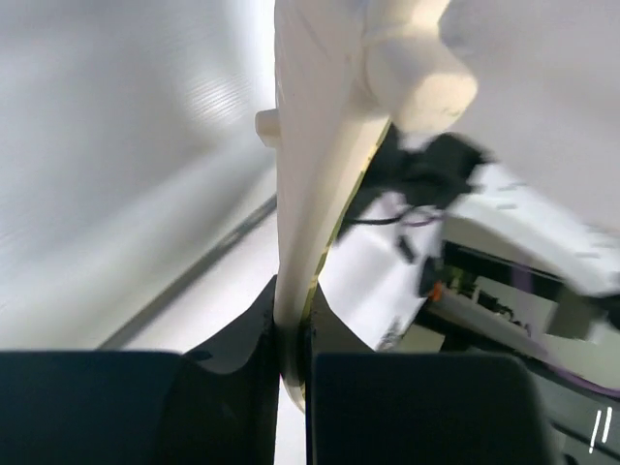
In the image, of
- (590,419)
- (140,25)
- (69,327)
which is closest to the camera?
(140,25)

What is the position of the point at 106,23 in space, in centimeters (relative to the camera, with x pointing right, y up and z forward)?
(-12.5, 13.0, 23.1)

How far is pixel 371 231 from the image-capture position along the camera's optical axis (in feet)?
2.057

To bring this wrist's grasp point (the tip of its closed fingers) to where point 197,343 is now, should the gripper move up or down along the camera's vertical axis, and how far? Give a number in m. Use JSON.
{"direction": "down", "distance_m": 0.089}

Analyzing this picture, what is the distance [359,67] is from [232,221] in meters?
0.321

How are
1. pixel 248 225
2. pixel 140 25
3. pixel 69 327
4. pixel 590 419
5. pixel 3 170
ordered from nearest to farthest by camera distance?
pixel 3 170
pixel 140 25
pixel 69 327
pixel 248 225
pixel 590 419

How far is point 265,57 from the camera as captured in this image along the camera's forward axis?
1.120ft

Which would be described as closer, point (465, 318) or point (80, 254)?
point (80, 254)

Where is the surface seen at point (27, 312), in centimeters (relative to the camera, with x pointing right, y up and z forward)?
(-18.4, -5.0, 24.6)

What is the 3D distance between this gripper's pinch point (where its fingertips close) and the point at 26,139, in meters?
0.186

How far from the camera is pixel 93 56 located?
0.758 ft

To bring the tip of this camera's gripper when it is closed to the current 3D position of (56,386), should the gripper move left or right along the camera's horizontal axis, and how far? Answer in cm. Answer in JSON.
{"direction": "left", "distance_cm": 1.6}

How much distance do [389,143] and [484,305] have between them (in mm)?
3177

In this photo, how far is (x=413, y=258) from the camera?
821 mm

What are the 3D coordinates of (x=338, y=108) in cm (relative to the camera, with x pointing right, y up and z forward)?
(0.5, 2.3, 6.7)

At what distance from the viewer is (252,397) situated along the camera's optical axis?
0.057 meters

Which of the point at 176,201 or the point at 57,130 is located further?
the point at 176,201

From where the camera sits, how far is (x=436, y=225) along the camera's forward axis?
905 millimetres

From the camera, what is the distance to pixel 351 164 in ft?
0.233

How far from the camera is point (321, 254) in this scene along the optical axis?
0.089 metres

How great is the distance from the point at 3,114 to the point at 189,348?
243 mm

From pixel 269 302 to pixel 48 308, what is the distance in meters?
0.221

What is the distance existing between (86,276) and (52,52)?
145 millimetres

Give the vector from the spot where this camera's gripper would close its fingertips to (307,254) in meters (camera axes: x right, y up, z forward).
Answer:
(0.005, 0.012, -0.062)

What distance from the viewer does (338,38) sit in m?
0.069

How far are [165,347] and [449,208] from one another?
0.350 meters

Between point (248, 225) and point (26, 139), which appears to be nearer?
point (26, 139)
